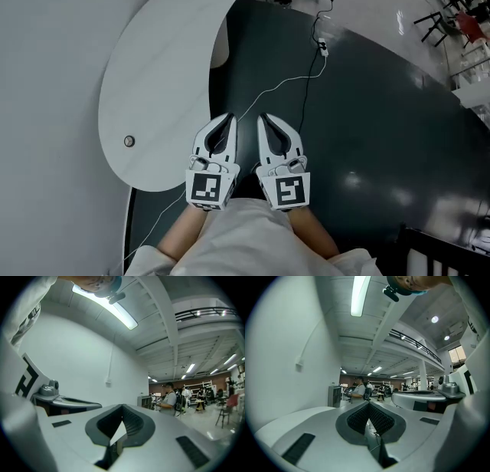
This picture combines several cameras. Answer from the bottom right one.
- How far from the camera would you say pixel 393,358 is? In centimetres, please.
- around 287.8 centimetres
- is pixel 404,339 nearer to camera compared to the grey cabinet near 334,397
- no
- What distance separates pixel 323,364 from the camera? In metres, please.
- around 0.999 metres
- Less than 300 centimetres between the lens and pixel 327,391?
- yes
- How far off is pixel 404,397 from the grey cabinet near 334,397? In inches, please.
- around 71.9 inches
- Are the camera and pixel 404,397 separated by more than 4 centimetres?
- yes
